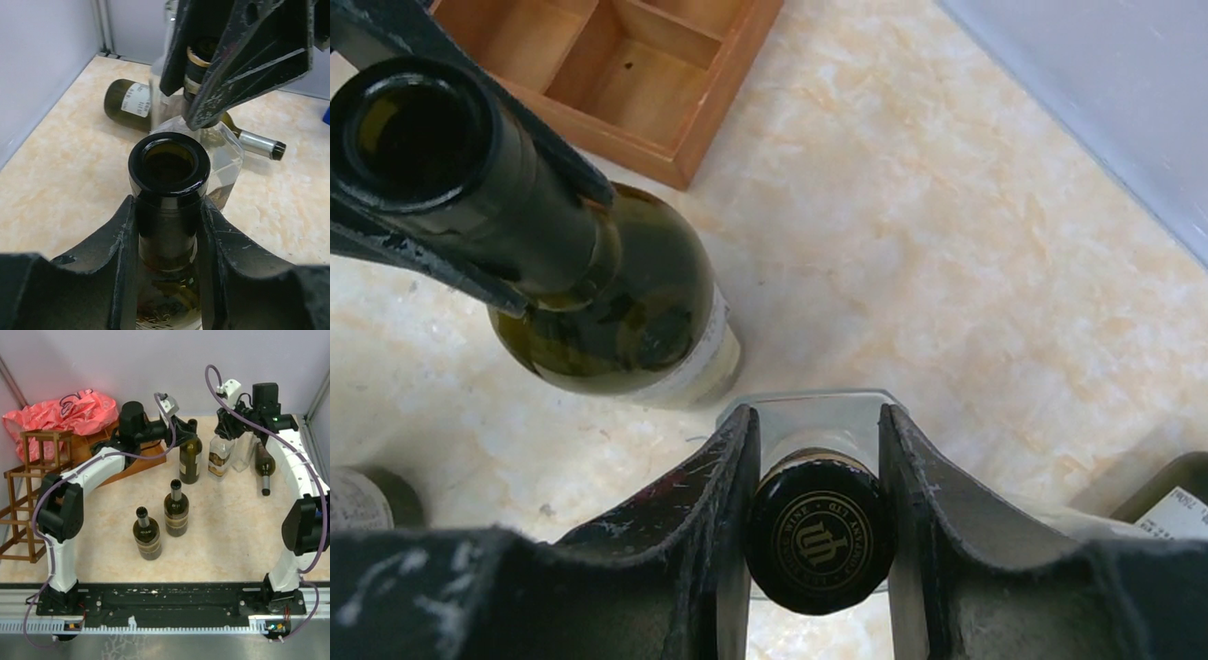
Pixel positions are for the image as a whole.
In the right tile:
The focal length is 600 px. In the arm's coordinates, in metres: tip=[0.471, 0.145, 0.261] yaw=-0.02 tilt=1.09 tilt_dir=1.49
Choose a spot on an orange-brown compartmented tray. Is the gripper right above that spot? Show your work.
Orange-brown compartmented tray: pixel (622, 69)
Where the gripper would land: (786, 444)
Offset right in the image ≈ -0.120 m
Offset up in the image ≈ 0.255 m
Image right, in the arm's axes = (cos(yaw), sin(yaw)) = (cos(-0.02), sin(-0.02)) = (1.000, -0.020)
Image up, in the arm's axes = (-sin(yaw), cos(yaw)) = (0.020, 1.000)
Move = offset right * image right + offset up * image up = -0.120 * (1.000, -0.020) + 0.255 * (0.020, 1.000) = (-0.115, 0.257) m
Goal = tip + move = (0.471, 0.145) + (-0.115, 0.257) = (0.356, 0.402) m
Distance to move = sqrt((-0.115)^2 + 0.257^2) = 0.282 m
Lined up (within 0.02 m)? 0.282 >= 0.02, so no
